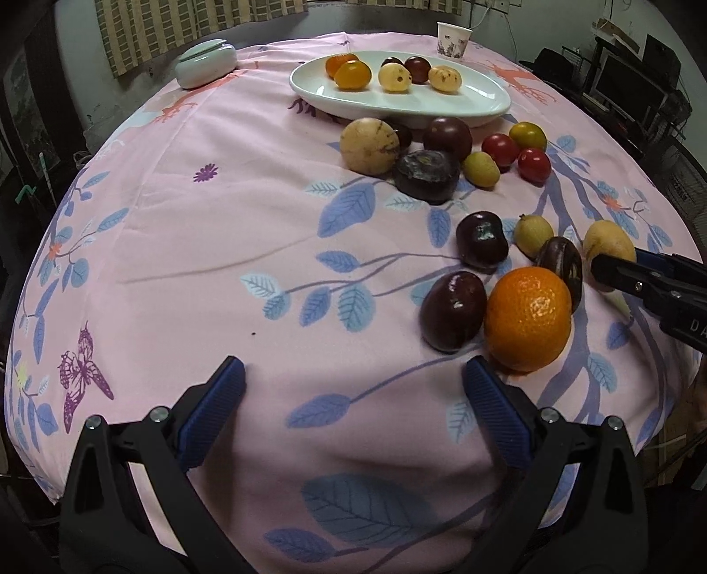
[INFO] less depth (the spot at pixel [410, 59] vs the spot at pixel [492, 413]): spot at pixel [492, 413]
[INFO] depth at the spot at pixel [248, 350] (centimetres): 12.1
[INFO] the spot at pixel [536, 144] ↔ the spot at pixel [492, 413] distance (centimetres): 22.6
